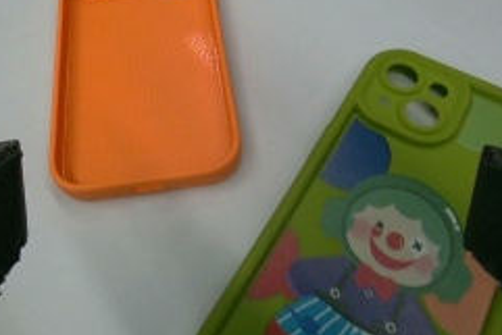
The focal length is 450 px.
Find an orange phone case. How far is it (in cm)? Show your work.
Location: (144, 53)
Edges: (55, 69), (223, 44)
Apparent size = √((223 − 55)² + (69 − 44)²) = 170 px
Physical size ≈ 7.8 cm
Distance from the camera = focal length × physical size ÷ apparent size = 450 × 7.8 ÷ 170 = 20.6 cm
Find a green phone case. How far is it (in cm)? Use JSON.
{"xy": [384, 236], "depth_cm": 15.0}
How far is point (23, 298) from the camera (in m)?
0.160
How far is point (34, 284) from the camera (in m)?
0.162
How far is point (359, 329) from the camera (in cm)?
13.6
